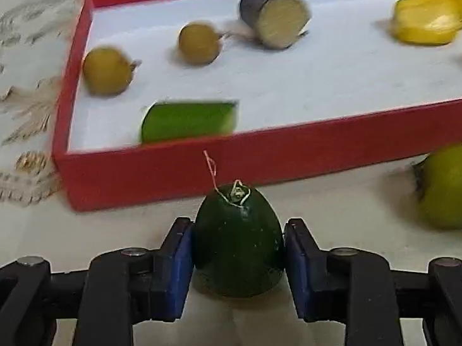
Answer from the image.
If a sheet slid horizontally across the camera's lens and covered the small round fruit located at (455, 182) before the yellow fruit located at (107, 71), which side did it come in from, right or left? right
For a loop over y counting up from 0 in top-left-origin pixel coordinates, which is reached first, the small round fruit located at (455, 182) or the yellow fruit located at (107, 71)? the yellow fruit
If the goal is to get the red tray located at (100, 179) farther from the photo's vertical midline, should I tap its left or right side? right
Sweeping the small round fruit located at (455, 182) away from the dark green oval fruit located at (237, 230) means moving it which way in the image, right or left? right
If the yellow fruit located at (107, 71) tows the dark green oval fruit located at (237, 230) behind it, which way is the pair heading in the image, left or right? left
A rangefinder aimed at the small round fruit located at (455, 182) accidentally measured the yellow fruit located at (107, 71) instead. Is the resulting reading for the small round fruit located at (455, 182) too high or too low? too high
